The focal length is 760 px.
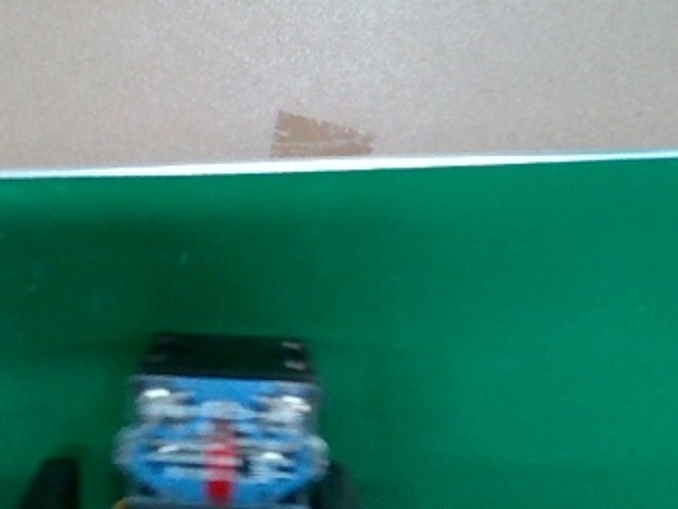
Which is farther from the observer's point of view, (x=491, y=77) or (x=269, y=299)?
(x=491, y=77)

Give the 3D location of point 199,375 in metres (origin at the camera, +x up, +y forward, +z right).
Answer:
(-0.022, 0.135, -0.025)

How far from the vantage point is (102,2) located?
0.210m

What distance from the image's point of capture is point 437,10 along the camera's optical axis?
0.222 metres

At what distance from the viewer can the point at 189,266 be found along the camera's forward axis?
154 millimetres

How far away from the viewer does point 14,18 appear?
8.15 inches

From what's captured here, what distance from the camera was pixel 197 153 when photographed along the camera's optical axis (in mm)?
220

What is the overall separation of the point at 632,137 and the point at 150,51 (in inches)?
5.73

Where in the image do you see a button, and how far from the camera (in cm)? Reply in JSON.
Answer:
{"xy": [221, 451], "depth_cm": 13.3}

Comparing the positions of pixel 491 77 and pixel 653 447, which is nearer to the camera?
pixel 653 447

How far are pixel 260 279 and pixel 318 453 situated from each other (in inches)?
1.49

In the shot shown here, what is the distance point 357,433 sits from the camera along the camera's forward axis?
164mm

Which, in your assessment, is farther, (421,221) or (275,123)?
(275,123)

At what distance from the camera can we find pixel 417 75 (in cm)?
22.5

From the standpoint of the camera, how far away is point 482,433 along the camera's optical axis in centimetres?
16.8

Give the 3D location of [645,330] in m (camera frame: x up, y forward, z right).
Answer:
(-0.016, 0.169, 0.064)

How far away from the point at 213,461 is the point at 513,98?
14.7 cm

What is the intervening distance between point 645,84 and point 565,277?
0.324ft
